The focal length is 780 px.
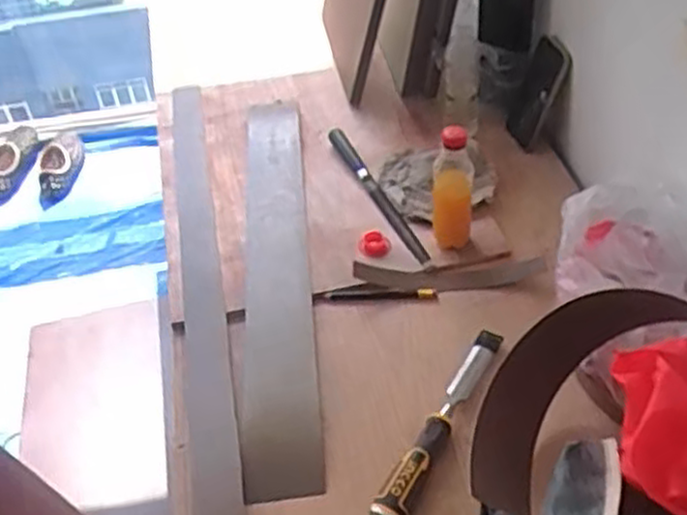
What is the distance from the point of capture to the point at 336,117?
4.150ft

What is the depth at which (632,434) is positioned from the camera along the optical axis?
63.6 centimetres

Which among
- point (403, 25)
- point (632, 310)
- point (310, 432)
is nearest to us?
point (632, 310)

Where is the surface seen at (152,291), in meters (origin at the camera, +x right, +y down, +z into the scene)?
(-0.492, 0.088, 2.024)

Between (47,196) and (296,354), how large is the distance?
5.142 feet

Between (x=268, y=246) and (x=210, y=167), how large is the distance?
203 mm

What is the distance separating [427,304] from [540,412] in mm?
214

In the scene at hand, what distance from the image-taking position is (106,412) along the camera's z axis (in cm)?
187.6

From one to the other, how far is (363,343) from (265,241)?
222 mm

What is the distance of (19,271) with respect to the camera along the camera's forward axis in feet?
6.77

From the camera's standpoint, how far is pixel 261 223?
110.3 cm

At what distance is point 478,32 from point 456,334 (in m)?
0.51

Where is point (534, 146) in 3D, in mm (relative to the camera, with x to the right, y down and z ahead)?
(293, -170, 1175)

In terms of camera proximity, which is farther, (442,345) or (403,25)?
(403,25)

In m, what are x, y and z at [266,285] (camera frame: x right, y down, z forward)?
(-0.101, 0.036, 1.032)

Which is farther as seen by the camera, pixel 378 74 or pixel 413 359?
pixel 378 74

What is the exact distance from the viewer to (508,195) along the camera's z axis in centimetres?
111.7

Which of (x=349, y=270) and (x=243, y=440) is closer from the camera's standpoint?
(x=243, y=440)

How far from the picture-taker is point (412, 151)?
1172mm

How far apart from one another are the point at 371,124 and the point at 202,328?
18.67 inches

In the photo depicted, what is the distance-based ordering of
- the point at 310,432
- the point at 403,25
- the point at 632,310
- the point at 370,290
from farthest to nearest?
the point at 403,25 → the point at 370,290 → the point at 310,432 → the point at 632,310

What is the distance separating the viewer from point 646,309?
0.78 metres

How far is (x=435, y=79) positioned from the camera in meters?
1.25
